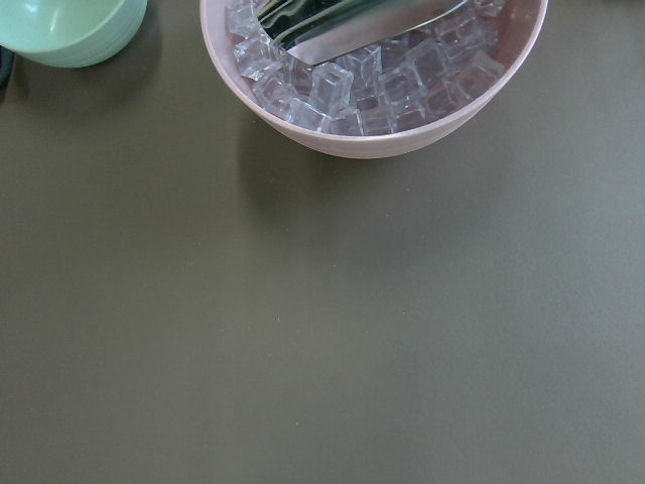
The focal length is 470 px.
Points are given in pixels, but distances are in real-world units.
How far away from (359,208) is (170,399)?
0.619 ft

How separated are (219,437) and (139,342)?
0.089 meters

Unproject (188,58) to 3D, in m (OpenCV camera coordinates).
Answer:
(-0.111, -0.150, 0.384)

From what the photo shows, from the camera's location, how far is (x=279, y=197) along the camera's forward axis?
0.347 meters

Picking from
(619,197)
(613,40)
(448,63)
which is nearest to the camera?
(448,63)

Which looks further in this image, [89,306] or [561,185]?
[89,306]

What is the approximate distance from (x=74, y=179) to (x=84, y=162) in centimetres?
1.6

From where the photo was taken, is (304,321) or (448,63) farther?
(304,321)

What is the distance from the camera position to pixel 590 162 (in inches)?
12.70

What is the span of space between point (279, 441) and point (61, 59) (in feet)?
1.081

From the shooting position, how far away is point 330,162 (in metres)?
0.348

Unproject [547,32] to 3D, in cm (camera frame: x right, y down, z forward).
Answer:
(16.8, -15.6, 34.9)

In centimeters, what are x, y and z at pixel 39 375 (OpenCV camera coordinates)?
(-20.8, 9.9, 34.0)

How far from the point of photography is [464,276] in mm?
316

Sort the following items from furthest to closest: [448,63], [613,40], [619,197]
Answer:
[613,40] > [619,197] > [448,63]

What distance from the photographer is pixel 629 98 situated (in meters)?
0.329

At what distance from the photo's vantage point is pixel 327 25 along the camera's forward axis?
0.292 meters

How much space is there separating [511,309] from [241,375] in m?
0.187

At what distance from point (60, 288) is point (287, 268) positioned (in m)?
0.175

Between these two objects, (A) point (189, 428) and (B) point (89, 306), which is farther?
(B) point (89, 306)

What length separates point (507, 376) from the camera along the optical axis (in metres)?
0.299

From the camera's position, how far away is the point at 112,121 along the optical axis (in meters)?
0.380

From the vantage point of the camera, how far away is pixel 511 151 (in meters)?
0.332
